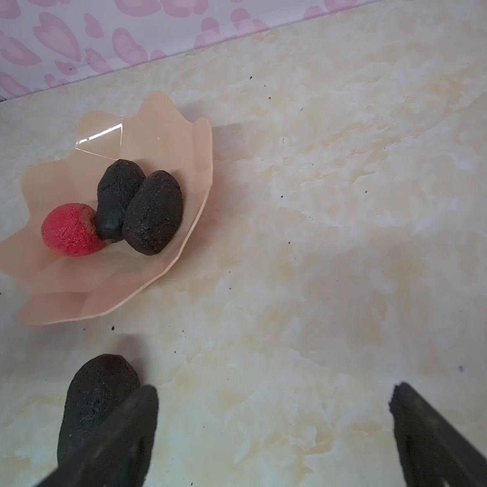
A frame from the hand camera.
### If a tracker's offset is estimated x minus true x (rightward positive), and it put the estimate on the avocado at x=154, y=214 when the truth was the red fruit at x=70, y=237, is the offset negative or positive?
positive

### If this photo were rotated 180 degrees, which side would the red fruit at x=70, y=237 be on, right or left?
right

### Turned upside down by a half turn, would the image show the fruit bowl at x=78, y=288 in its left half?
no

### If arms enter from the left and right edges of the photo and the nearer arm always does the grasp, should the left arm take the avocado?
yes

